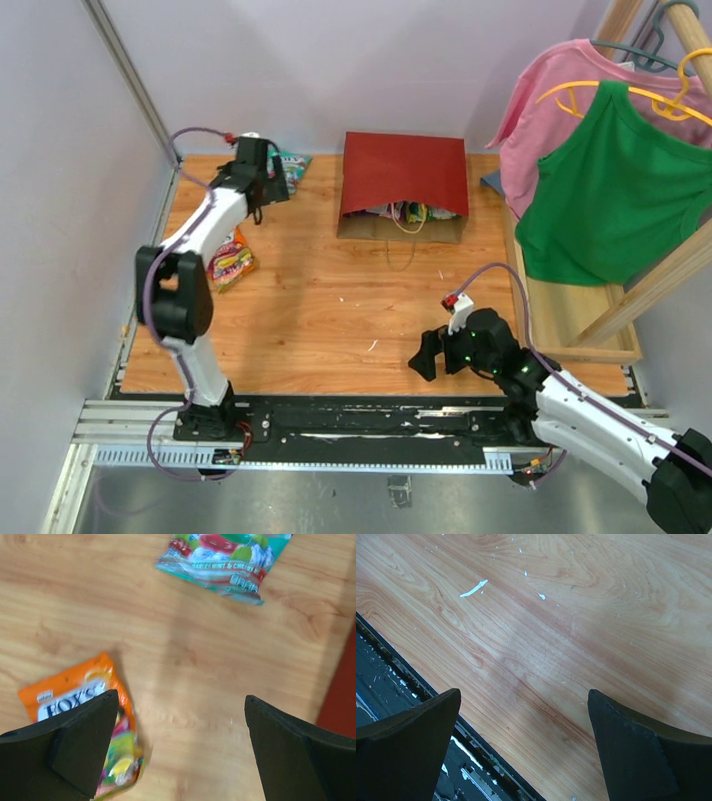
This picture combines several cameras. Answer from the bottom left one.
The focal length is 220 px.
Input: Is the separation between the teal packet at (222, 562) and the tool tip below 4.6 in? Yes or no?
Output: No
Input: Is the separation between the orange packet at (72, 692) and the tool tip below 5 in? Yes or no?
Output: No
